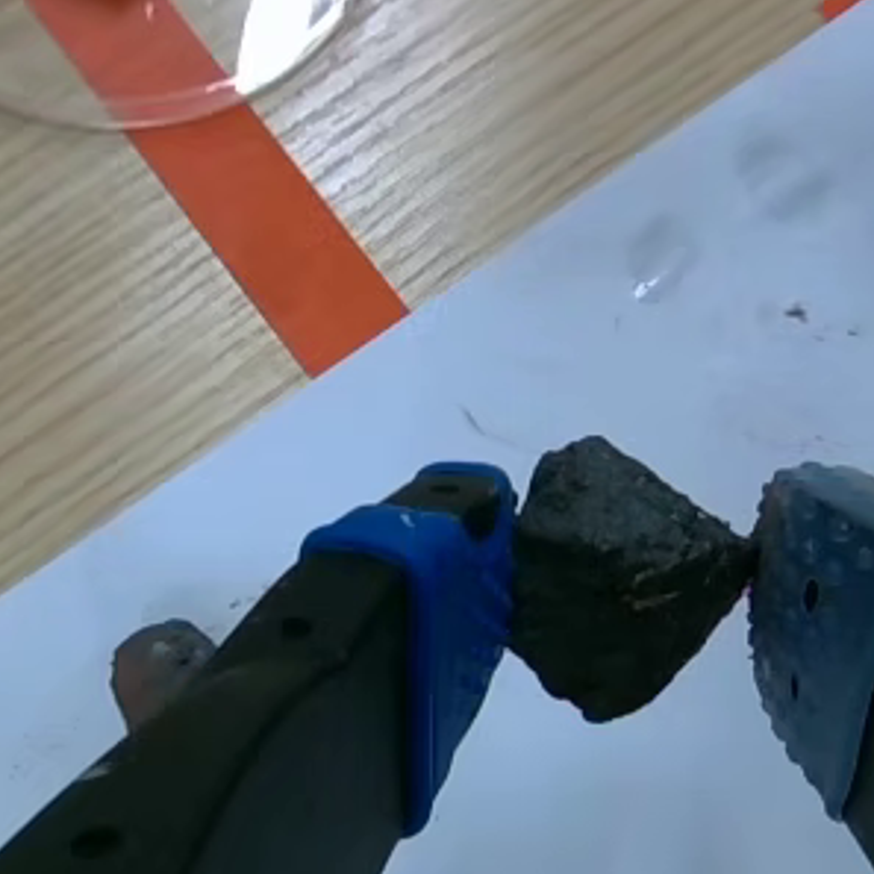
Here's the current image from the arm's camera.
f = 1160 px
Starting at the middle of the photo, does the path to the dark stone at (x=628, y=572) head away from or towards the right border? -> towards
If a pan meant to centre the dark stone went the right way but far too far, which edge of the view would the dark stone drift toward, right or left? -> left
